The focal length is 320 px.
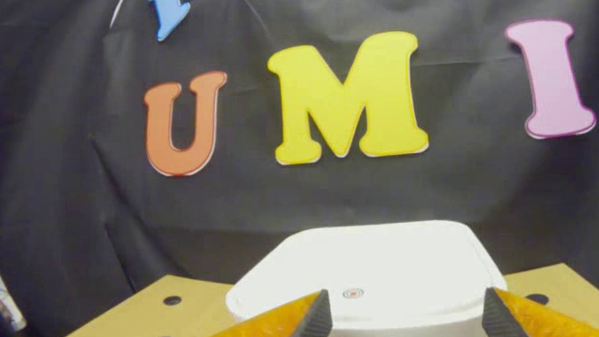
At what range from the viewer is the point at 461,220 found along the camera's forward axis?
0.57 meters

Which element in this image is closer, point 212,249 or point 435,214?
point 435,214

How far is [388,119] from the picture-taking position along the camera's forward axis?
62.2 cm

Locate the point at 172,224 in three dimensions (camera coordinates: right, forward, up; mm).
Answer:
(-394, 861, -181)

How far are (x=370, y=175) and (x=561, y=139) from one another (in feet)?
1.40

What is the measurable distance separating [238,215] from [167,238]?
0.30m

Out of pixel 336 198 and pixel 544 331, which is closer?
pixel 544 331

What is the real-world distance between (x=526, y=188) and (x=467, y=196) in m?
0.13

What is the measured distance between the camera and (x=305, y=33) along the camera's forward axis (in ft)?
2.22

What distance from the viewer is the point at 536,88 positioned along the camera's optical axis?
0.46m

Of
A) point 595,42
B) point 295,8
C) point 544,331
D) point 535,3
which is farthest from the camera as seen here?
point 295,8

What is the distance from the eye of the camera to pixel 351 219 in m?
0.67

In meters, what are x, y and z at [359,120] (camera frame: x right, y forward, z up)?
(0.126, 0.647, 0.117)

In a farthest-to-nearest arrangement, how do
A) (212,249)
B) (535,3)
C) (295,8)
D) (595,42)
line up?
(212,249) > (295,8) > (535,3) > (595,42)

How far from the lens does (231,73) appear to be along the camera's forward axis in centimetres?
76.8

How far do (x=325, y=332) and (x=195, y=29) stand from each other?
94.2 cm

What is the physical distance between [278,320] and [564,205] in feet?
2.18

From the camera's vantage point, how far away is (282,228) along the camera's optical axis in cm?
73.0

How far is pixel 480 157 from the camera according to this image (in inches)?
21.34

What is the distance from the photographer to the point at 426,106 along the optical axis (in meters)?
0.59

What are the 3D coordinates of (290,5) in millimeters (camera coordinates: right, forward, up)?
(-58, 692, 460)

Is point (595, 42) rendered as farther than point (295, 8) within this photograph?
No

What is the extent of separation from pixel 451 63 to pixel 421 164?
256 millimetres
